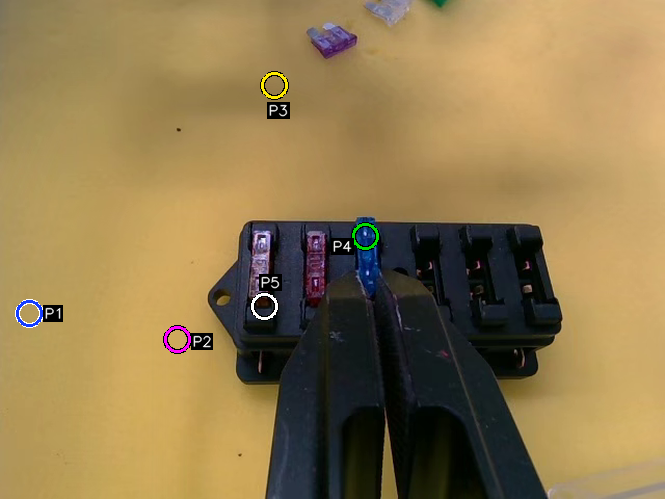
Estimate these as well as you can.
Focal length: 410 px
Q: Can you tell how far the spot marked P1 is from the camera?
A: Roughly 13.1 cm.
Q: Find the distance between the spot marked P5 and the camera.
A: Roughly 10.8 cm.
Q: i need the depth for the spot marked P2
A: Roughly 13.2 cm.
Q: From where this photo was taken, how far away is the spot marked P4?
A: Roughly 10.6 cm.
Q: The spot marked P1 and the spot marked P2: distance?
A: Roughly 4.8 cm.
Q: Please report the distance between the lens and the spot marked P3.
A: Roughly 17.9 cm.
